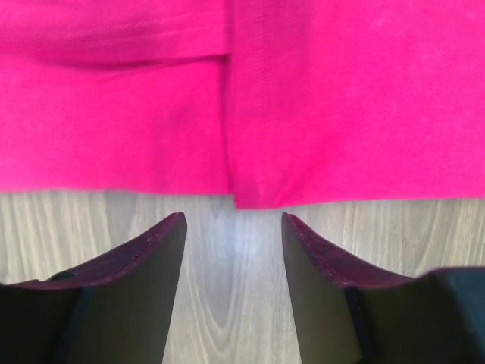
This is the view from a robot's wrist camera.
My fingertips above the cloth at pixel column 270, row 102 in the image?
no
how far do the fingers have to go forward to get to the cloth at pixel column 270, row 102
7.7 cm
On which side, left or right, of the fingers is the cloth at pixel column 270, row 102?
right
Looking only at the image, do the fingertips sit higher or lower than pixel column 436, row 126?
lower
